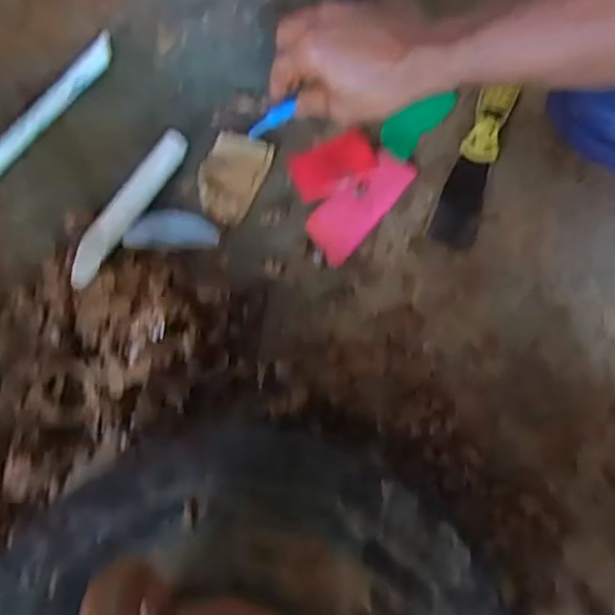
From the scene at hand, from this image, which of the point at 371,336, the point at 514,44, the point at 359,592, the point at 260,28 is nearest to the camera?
the point at 359,592

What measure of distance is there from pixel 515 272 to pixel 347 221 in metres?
0.147

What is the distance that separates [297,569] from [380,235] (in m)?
0.278

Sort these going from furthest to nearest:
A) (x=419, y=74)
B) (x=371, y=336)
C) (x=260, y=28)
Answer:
(x=260, y=28)
(x=371, y=336)
(x=419, y=74)

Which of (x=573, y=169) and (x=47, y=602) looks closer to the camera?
(x=47, y=602)

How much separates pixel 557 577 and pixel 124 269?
0.403m

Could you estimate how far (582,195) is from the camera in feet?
1.673

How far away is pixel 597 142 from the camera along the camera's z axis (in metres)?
0.492

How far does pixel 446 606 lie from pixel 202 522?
153 millimetres

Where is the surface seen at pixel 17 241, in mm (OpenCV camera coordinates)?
(-249, -56, 541)

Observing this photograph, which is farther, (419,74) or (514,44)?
(419,74)

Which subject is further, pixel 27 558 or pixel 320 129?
pixel 320 129

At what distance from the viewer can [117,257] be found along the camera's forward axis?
19.59 inches

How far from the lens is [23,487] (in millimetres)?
451

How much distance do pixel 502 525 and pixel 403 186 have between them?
0.287m

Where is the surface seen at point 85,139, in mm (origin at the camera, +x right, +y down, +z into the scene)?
(-203, -153, 581)

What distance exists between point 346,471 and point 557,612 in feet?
0.653

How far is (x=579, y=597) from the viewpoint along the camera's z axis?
0.415 metres

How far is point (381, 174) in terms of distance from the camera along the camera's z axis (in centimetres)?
52.7

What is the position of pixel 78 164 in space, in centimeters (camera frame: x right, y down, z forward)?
(-20.7, -12.9, 57.3)

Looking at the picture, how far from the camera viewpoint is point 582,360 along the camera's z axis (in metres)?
0.473

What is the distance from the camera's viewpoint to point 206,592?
13.90 inches

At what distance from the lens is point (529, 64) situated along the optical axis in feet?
1.318
